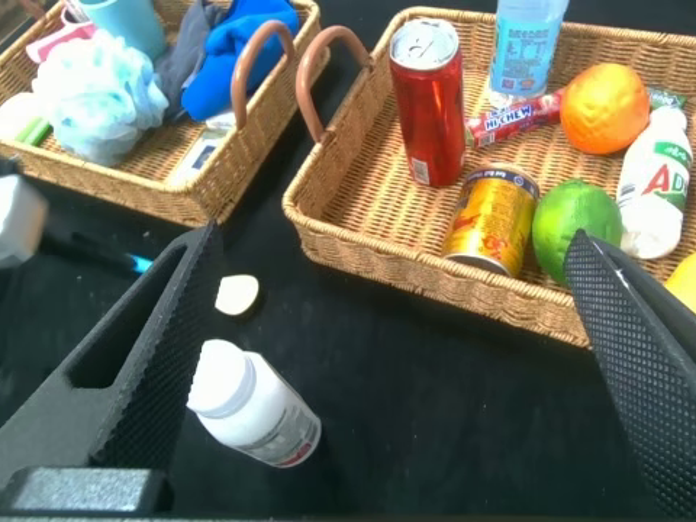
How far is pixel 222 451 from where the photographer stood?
379 mm

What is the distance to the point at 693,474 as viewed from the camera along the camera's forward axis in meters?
0.08

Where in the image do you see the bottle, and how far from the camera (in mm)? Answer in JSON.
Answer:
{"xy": [253, 406], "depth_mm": 266}

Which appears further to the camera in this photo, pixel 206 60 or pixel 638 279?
pixel 206 60

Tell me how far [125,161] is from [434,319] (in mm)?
418

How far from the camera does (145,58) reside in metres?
0.54

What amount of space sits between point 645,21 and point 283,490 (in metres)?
0.62

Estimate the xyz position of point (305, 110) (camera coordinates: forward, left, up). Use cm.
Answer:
(42.4, 3.8, 13.4)

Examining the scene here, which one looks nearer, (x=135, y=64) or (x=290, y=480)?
(x=290, y=480)

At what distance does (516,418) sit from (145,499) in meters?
0.34

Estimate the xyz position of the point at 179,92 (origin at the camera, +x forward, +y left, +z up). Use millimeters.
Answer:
(570, 202, 203)

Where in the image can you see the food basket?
[364,231]

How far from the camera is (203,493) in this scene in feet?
1.20

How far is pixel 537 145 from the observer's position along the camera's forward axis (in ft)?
1.54

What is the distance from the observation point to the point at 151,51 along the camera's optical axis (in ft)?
2.10

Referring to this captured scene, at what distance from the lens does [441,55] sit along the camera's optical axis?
0.34 meters

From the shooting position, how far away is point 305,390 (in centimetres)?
39.2

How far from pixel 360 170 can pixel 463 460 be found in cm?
29.6

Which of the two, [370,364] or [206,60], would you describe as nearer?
[370,364]
